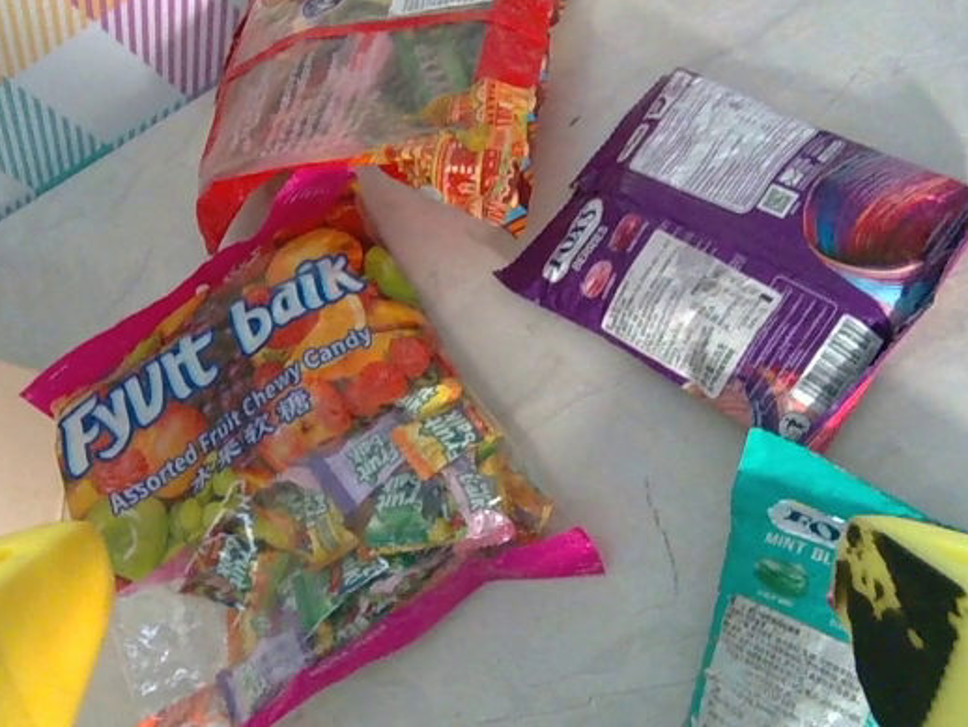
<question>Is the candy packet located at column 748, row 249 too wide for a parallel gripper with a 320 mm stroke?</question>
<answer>No</answer>
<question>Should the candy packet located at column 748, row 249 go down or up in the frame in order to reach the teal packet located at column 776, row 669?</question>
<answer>down</answer>
